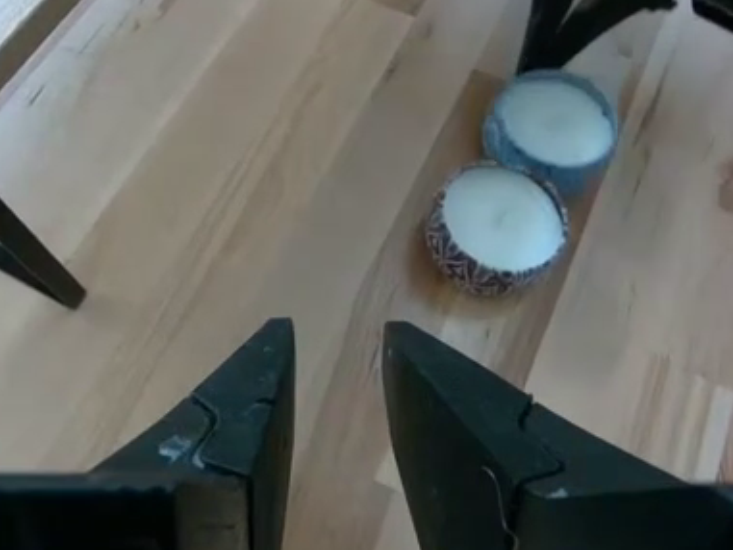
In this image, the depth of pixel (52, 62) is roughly 33.5 centimeters.
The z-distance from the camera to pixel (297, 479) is 27.3 centimeters.
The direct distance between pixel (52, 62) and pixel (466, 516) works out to 35.8 centimeters.
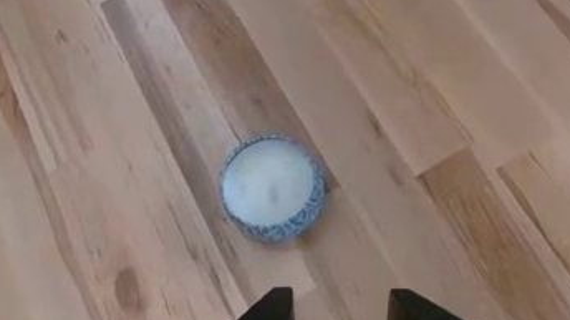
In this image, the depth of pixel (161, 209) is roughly 36.4 centimeters.
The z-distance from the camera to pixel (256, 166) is 32.9 centimeters.
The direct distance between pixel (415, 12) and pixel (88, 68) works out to 24.4 centimeters.
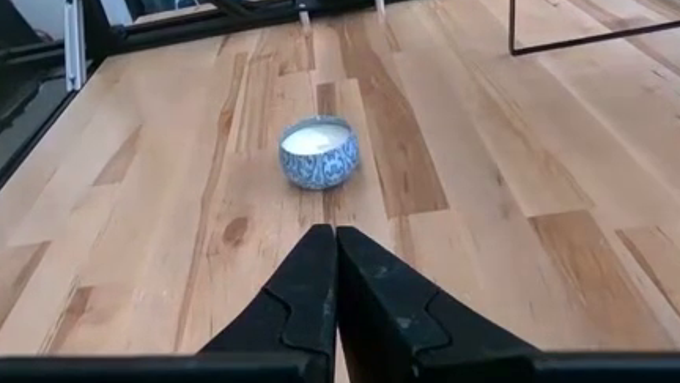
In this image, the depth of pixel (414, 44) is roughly 59.2 centimeters.
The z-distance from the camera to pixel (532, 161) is 39.1 centimeters.
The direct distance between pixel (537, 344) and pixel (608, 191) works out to 13.7 centimeters.
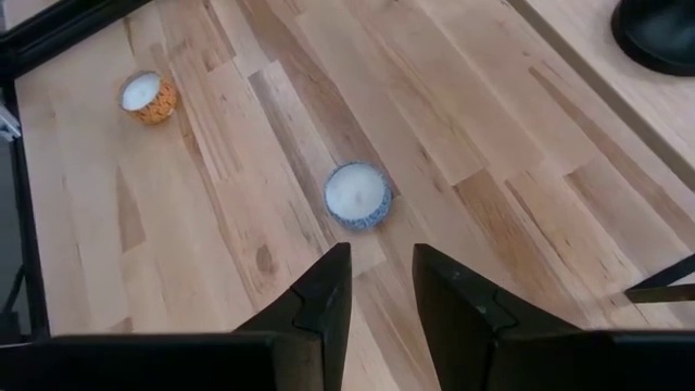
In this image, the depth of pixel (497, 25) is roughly 38.8 centimeters.
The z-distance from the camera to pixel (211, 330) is 34.6 centimeters.
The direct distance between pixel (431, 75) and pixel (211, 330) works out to 35.1 centimeters.
